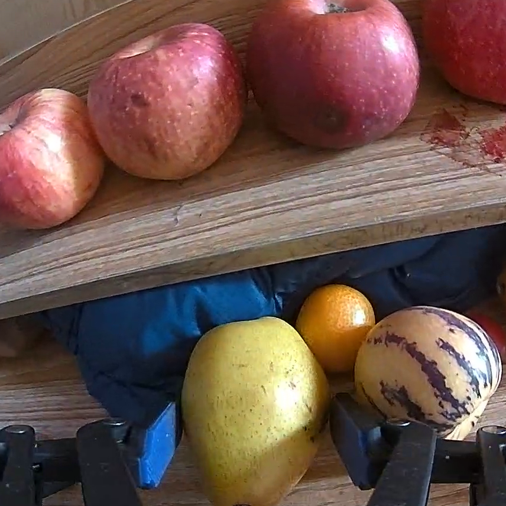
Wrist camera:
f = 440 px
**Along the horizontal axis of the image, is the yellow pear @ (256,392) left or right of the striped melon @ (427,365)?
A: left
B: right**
A

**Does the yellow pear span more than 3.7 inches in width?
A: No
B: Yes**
A

